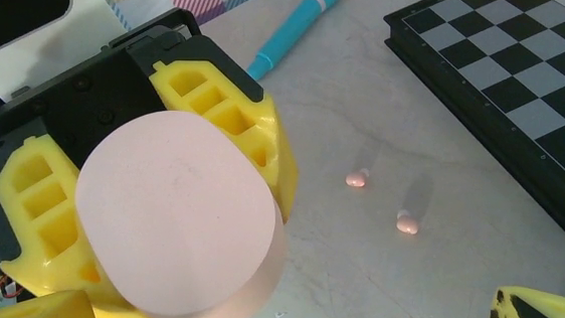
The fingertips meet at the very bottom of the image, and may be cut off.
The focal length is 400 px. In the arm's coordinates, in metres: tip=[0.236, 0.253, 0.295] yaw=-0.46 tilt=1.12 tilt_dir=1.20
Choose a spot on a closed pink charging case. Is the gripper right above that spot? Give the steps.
Closed pink charging case: pixel (174, 215)
Spot straight below the gripper: (291, 310)
Gap right in the image ≈ -0.021 m
Gap up in the image ≈ 0.014 m
Image right, in the arm's axes = (cos(yaw), sin(yaw)) = (cos(-0.46), sin(-0.46)) = (0.896, -0.444)
Image up, in the arm's axes = (-sin(yaw), cos(yaw)) = (0.444, 0.896)
Move = gap right × image right + gap up × image up = -0.021 × (0.896, -0.444) + 0.014 × (0.444, 0.896) = (-0.013, 0.022) m
Goal = tip + move = (0.236, 0.253) + (-0.013, 0.022) = (0.223, 0.275) m
Length of the move = √((-0.013)² + 0.022²) = 0.026 m
Lined up (within 0.02 m)? 0.026 ≥ 0.02, so no
